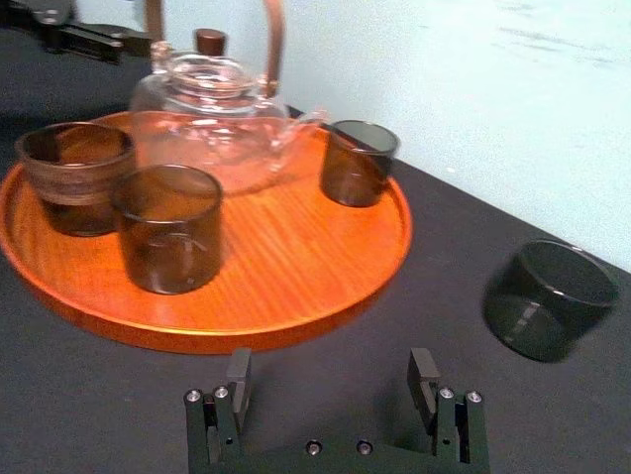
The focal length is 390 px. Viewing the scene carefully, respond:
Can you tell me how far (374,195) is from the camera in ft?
1.21

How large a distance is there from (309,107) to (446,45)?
0.21 metres

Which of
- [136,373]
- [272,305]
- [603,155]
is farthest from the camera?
[603,155]

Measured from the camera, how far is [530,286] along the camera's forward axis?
248 mm

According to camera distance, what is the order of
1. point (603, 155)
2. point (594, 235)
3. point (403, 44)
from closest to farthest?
point (603, 155) < point (594, 235) < point (403, 44)

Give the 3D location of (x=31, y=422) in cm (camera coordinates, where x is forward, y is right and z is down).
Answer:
(18.2, -13.4, 8.8)

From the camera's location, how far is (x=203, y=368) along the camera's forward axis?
8.62 inches

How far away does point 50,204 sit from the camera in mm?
257

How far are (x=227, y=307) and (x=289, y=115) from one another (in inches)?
14.42

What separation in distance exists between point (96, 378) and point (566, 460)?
0.845ft

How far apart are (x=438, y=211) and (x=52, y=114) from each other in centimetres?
43.2

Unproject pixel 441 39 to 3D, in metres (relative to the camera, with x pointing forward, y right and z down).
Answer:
(0.408, 0.132, -0.207)

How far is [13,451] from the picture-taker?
17.2 cm

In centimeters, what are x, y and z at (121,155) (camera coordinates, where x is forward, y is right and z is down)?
(26.2, -13.1, -5.5)

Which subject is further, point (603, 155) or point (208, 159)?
point (603, 155)

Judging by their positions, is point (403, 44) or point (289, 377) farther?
point (403, 44)

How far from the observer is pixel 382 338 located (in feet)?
0.84

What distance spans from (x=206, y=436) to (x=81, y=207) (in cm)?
19.2

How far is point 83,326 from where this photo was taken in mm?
225

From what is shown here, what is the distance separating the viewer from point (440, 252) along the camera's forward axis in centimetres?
34.4

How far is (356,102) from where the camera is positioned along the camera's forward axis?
0.51m

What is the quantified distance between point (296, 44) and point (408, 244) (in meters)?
0.34
